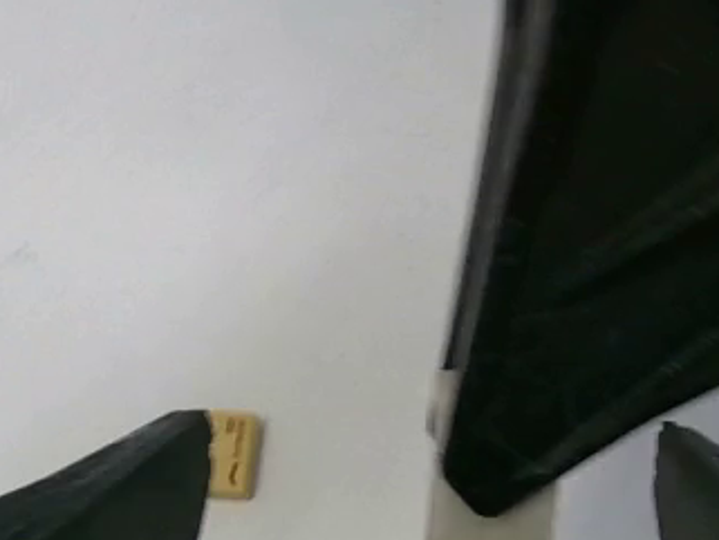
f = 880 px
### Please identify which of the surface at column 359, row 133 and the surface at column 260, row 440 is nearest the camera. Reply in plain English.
The surface at column 260, row 440 is the nearer one.

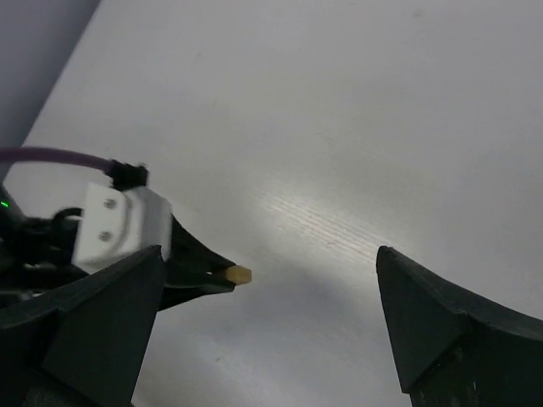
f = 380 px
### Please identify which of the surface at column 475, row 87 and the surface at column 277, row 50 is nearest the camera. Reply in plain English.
The surface at column 475, row 87 is the nearer one.

